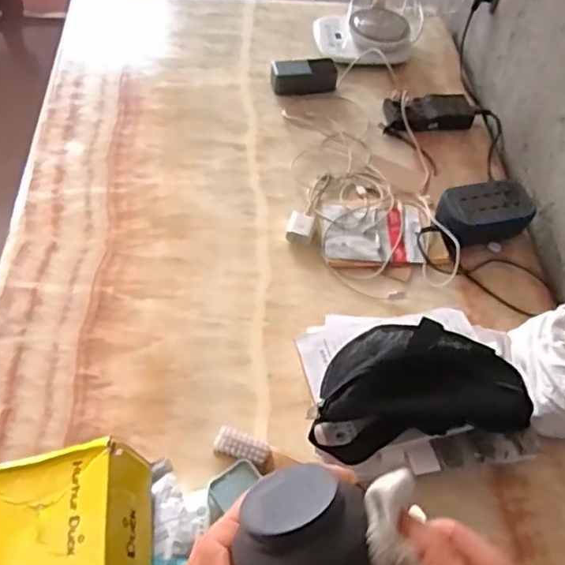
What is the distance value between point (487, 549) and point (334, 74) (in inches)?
43.37

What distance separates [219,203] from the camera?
105.2cm

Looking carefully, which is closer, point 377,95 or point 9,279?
point 9,279

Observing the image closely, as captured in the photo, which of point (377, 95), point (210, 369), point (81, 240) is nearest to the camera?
point (210, 369)

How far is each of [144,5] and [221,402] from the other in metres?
0.979

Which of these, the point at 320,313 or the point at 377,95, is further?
the point at 377,95

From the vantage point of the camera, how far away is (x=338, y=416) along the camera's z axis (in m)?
0.764

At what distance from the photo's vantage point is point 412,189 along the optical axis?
108.1cm

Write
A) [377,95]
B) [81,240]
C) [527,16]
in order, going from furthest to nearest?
[377,95] > [527,16] > [81,240]

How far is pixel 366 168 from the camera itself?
110.6 centimetres

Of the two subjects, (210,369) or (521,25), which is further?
(521,25)

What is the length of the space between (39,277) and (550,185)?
0.841 m

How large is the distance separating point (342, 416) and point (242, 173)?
1.682 feet

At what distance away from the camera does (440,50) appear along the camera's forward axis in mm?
1337

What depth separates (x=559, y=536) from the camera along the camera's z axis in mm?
753

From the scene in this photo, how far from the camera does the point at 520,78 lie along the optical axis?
113.7cm

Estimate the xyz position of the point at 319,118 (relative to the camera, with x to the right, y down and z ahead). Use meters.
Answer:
(0.073, -0.318, 1.179)

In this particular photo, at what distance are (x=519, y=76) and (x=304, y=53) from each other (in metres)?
0.449

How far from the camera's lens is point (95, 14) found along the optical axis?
1331 millimetres

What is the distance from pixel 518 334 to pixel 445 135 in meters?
0.465

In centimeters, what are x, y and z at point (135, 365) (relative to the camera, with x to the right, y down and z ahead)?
(-20.7, 11.7, 85.8)

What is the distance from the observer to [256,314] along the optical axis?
0.918 metres

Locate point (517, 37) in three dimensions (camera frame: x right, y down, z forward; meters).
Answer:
(0.444, -0.463, 1.144)
